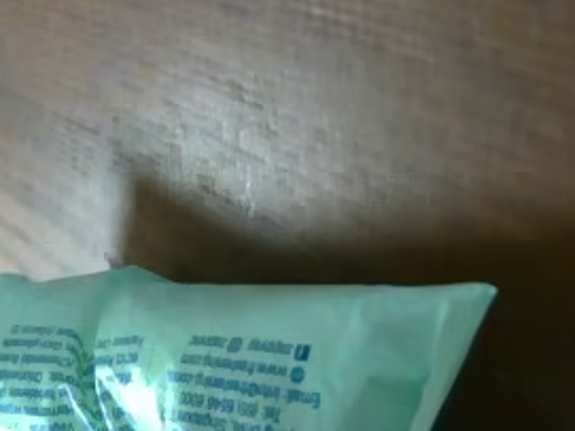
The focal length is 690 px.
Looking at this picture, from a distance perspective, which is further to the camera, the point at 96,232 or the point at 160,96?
the point at 96,232

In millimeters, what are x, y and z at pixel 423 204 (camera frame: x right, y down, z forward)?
(16, -1, 82)

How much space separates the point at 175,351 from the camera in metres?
0.085

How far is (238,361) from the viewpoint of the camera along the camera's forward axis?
80 millimetres

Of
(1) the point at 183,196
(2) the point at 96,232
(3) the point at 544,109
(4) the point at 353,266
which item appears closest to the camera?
(3) the point at 544,109

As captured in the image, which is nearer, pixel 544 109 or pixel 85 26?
pixel 544 109

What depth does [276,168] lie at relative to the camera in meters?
0.097

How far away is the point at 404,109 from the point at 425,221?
1.3 cm

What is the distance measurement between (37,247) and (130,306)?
68 mm

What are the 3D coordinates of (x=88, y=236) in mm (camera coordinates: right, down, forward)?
(-40, 4, 138)

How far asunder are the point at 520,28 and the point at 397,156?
20 mm

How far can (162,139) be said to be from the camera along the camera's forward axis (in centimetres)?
11.2

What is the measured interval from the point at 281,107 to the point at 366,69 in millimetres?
15

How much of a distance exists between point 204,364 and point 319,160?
1.19 inches

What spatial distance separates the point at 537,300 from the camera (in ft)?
0.246

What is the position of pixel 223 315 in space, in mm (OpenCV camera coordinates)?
(-8, 13, 86)

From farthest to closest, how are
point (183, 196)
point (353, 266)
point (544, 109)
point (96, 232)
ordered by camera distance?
point (96, 232), point (183, 196), point (353, 266), point (544, 109)

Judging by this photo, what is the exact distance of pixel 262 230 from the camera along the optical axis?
0.336 feet

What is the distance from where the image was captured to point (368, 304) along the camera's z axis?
0.079 metres

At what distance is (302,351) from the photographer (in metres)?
0.078

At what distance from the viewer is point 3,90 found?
0.474 feet

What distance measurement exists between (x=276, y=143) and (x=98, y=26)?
0.041m
